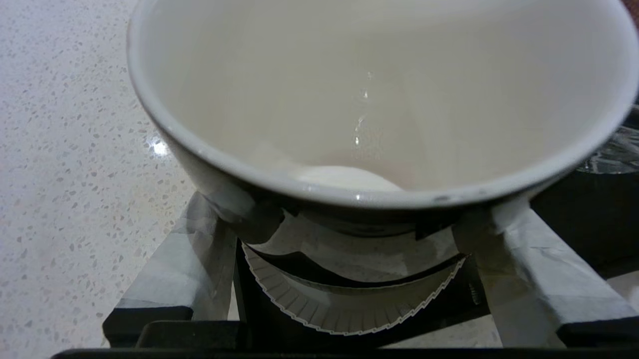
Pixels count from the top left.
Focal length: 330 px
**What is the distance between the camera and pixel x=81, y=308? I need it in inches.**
6.8 in

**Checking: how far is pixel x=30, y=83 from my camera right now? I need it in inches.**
9.8 in

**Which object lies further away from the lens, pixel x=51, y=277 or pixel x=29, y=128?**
Pixel x=29, y=128

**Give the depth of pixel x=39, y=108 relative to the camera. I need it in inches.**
9.3 in

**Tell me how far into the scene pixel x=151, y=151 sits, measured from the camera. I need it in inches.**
8.1 in

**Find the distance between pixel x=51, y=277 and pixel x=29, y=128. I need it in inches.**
4.7 in

